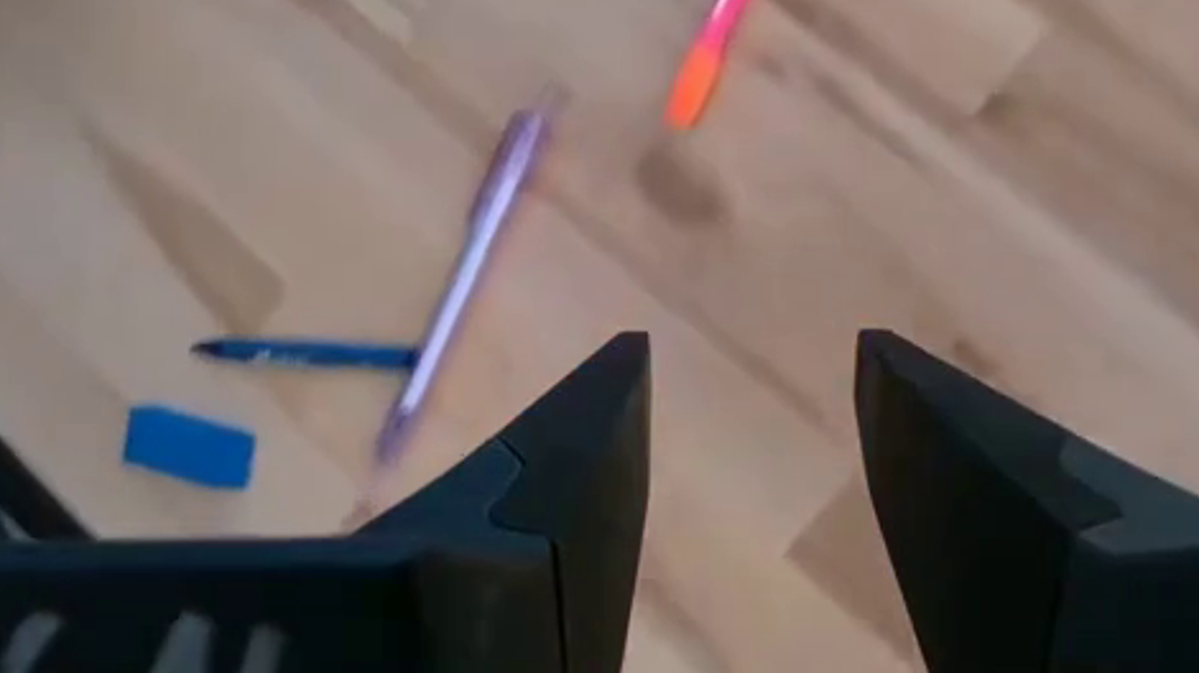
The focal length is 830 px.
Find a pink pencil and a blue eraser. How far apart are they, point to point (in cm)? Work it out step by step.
Pink pencil: pixel (705, 65), depth: about 25.9 cm
Blue eraser: pixel (184, 447), depth: about 30.2 cm
Gap in the image plane: about 23.3 cm
Depth gap = 30.2 - 25.9 = 4.3 cm
Distance = sqrt(gap in the image plane^2 + depth gap^2) = sqrt(23.3^2 + 4.3^2) = 23.7 cm
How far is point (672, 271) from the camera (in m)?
0.267
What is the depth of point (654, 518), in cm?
26.9
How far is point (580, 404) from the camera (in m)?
0.082
